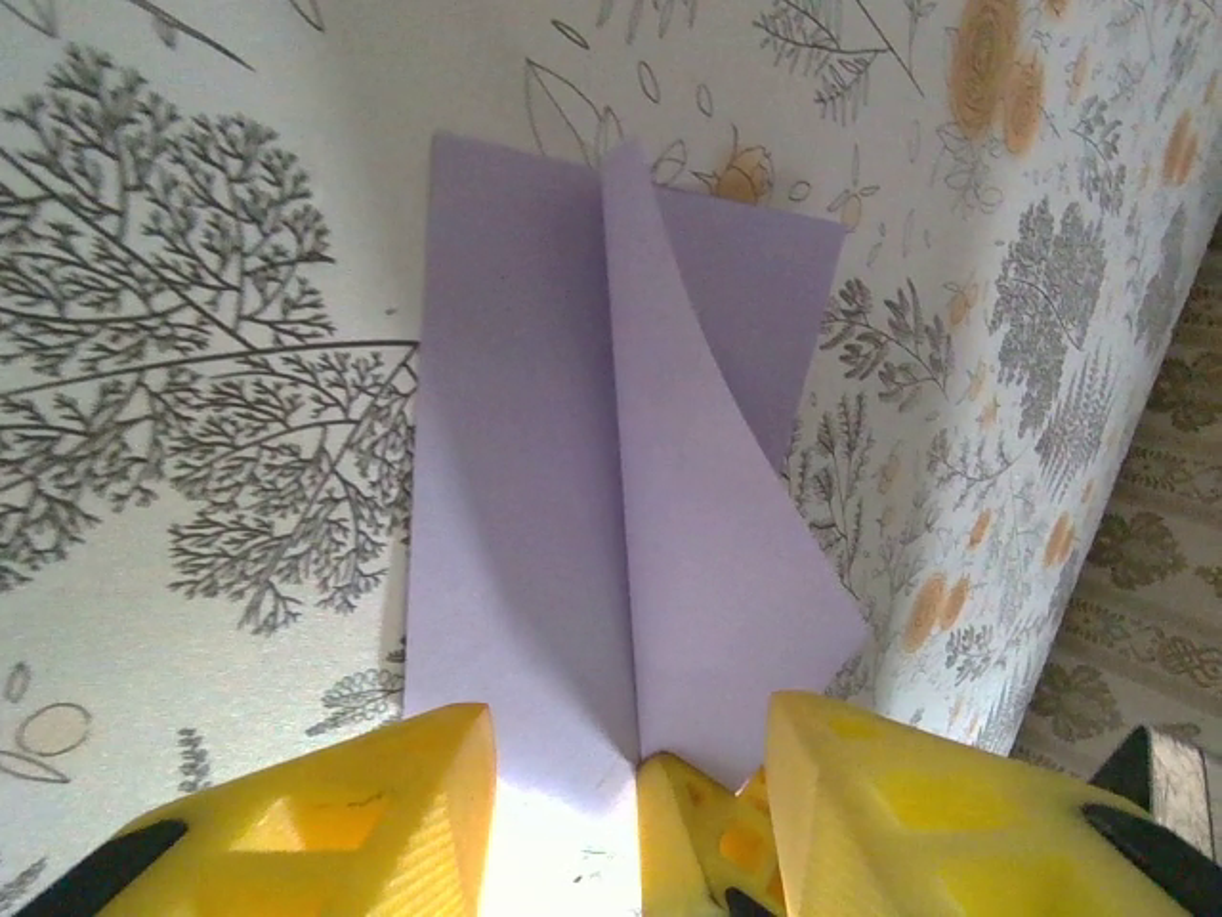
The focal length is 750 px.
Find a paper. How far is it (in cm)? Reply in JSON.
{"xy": [592, 472], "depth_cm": 14.8}
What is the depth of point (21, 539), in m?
0.084
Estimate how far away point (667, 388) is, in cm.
12.9
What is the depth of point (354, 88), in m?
0.095
